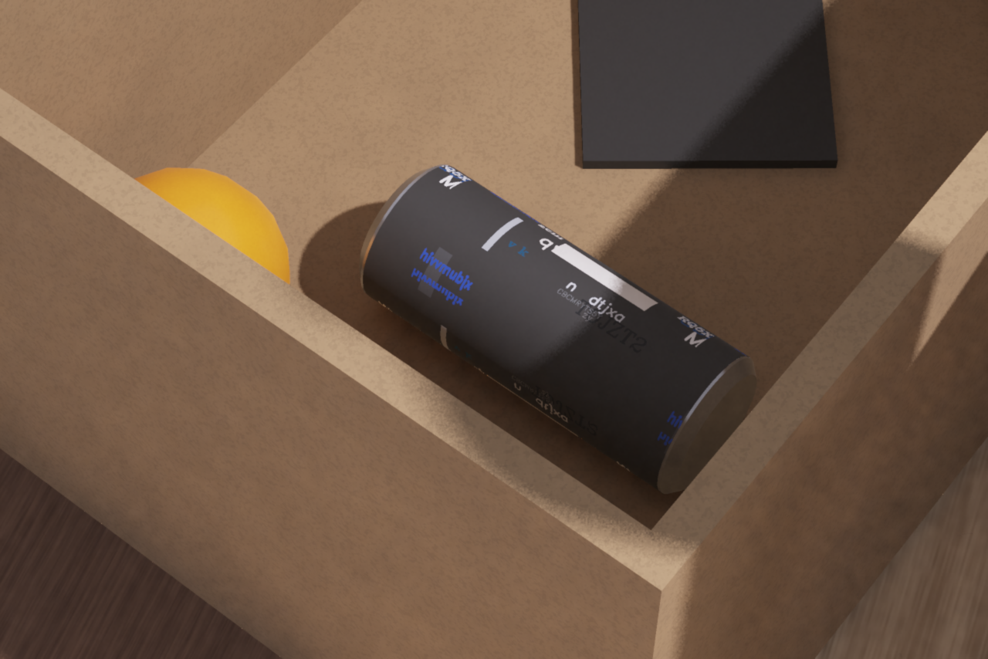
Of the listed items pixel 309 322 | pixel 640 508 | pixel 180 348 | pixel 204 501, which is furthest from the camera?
pixel 640 508

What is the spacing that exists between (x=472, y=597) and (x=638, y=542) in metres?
0.088

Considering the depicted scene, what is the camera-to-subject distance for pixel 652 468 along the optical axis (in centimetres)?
80.8

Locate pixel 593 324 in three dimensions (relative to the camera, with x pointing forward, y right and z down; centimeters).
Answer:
(81.2, 3.2, -0.2)

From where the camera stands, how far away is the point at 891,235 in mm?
894

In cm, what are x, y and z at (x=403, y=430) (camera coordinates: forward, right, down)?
(61.1, -2.2, 2.5)

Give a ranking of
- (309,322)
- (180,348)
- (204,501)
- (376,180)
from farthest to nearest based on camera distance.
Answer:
(376,180), (204,501), (180,348), (309,322)

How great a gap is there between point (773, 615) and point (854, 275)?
208mm

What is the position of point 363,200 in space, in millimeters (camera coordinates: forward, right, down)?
(902, -47, -47)

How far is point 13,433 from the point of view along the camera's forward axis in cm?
82.8

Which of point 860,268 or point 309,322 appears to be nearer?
point 309,322

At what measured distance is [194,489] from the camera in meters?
0.747

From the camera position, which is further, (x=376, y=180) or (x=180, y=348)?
(x=376, y=180)

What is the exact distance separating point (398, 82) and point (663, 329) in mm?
175

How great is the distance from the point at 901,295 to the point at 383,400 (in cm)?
13.2

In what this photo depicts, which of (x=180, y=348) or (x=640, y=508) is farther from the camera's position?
(x=640, y=508)

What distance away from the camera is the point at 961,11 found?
37.36 inches

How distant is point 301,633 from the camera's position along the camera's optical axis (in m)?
0.778

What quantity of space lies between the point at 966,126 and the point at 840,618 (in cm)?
21.1

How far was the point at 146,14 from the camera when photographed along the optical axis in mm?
828

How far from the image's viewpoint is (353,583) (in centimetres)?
71.4

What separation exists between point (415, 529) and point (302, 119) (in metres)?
0.303

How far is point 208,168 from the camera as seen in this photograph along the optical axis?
90.9cm
